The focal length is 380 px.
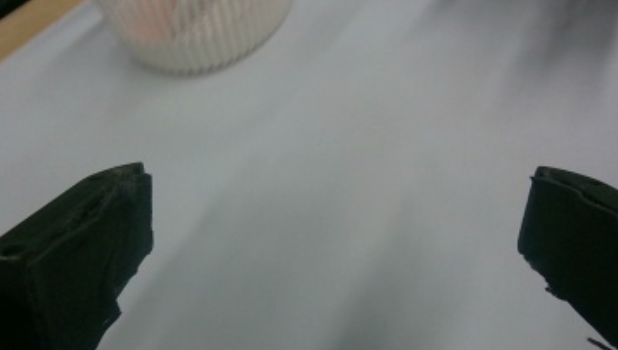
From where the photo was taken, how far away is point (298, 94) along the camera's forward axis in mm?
256

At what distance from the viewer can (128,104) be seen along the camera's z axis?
26.3 cm

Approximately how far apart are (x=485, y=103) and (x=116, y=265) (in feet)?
0.77

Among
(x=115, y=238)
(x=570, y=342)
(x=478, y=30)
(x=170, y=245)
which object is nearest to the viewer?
(x=115, y=238)

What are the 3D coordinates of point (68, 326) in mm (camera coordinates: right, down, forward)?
(-39, 25, 61)

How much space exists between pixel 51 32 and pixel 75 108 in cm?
10.9

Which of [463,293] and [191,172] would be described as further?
[191,172]

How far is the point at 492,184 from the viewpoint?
21.0 centimetres

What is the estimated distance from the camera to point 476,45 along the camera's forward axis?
0.27m

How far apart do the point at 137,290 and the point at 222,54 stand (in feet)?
0.54

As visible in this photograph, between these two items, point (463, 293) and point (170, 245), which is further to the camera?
point (170, 245)

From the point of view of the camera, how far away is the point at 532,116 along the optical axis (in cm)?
23.2

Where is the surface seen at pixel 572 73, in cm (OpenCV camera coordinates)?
(17.3, -6.7, 24.9)

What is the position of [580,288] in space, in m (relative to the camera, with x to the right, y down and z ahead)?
(0.053, 0.022, 0.075)

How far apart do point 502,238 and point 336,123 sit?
4.48 inches

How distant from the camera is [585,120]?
0.749 feet

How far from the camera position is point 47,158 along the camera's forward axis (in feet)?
0.80

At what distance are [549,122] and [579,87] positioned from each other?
0.127 feet

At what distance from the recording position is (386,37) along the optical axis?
0.28m

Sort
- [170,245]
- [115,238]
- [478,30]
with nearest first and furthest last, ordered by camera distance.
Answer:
[115,238], [170,245], [478,30]

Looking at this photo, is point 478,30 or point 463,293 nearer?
point 463,293

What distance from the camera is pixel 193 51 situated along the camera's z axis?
253 millimetres

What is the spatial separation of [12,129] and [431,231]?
288 mm
